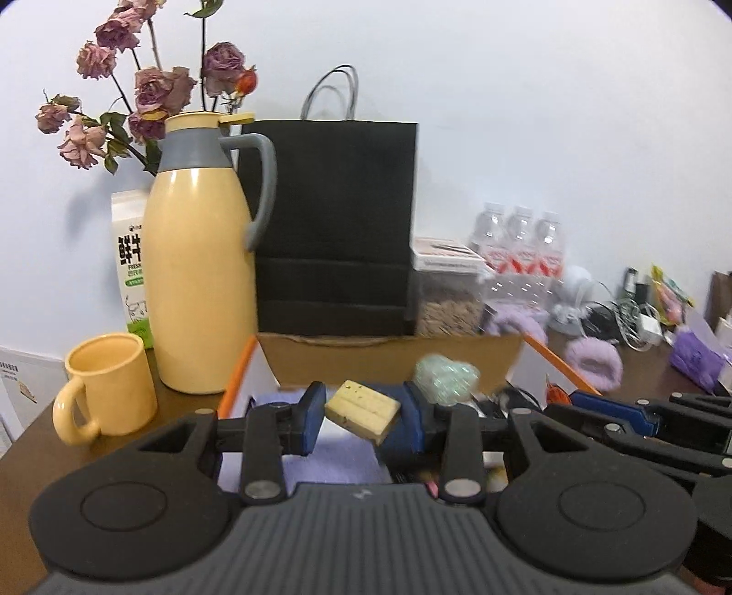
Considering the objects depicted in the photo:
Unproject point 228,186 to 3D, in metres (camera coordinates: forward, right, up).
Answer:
(0.325, -0.143, 0.126)

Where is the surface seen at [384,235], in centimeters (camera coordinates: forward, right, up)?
(46.1, 2.7, 9.5)

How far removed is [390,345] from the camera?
1.213ft

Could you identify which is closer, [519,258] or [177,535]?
[177,535]

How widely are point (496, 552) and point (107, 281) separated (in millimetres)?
764

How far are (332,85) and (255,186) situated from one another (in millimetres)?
227

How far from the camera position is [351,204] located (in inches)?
17.79

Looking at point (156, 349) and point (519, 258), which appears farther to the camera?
point (519, 258)

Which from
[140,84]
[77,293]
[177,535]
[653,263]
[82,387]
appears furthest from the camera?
[653,263]

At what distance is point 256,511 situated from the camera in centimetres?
5.1

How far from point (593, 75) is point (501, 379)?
66.1 centimetres

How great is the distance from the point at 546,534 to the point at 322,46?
639 mm

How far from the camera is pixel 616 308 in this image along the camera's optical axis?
579 mm

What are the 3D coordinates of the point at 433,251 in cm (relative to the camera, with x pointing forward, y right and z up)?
(45.2, 9.4, 7.3)

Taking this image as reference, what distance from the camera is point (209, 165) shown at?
30.6 centimetres

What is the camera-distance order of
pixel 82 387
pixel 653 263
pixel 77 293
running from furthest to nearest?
pixel 653 263
pixel 77 293
pixel 82 387

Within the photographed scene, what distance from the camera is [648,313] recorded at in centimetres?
57.7

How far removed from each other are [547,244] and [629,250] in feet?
0.920

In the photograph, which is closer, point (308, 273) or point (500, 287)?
point (308, 273)

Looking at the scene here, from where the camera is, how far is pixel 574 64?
18.36 inches

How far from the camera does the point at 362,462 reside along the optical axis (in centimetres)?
21.2

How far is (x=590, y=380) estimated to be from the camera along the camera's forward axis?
39.2cm

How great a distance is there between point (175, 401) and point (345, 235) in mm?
306
